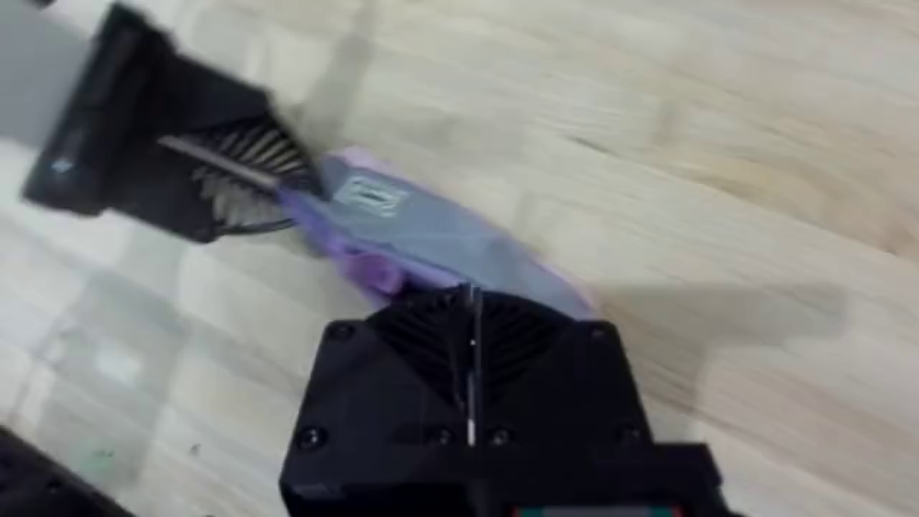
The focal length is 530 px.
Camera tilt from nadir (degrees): 14°
